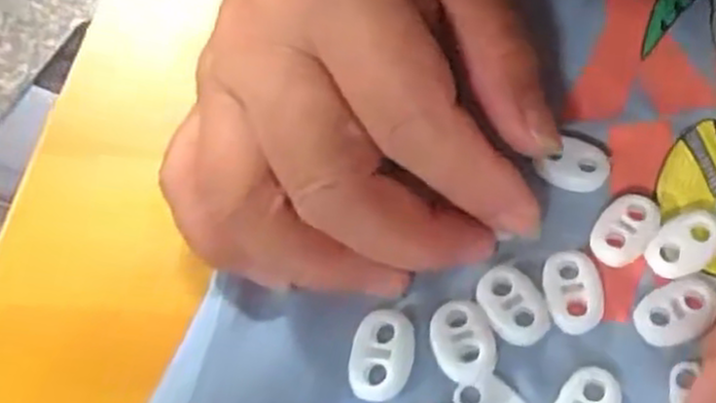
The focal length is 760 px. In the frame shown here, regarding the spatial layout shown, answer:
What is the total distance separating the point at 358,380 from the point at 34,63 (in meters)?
0.947

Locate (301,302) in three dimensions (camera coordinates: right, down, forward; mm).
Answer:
(-12, 26, 202)

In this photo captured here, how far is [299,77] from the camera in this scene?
18.1 centimetres

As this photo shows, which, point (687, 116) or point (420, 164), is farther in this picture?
point (687, 116)

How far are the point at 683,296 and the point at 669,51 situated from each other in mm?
85

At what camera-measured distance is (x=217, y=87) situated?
19.8 centimetres

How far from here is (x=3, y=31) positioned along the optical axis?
41.38 inches

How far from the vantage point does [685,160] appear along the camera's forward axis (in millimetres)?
201

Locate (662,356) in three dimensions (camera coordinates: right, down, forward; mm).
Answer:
(76, 40, 180)

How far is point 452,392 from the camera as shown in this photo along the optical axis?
0.618 feet

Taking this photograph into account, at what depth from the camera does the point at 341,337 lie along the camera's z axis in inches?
7.82

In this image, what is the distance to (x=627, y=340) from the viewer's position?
0.183 meters

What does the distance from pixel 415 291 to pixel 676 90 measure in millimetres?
99

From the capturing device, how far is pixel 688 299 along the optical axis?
179mm

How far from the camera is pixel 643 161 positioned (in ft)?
0.676

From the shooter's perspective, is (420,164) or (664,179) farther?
(664,179)

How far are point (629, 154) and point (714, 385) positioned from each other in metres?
0.079

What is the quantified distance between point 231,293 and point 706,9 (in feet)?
0.543

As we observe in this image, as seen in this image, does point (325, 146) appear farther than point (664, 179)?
No

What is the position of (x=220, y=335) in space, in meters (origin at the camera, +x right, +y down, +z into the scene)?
(-0.031, 0.033, 0.199)
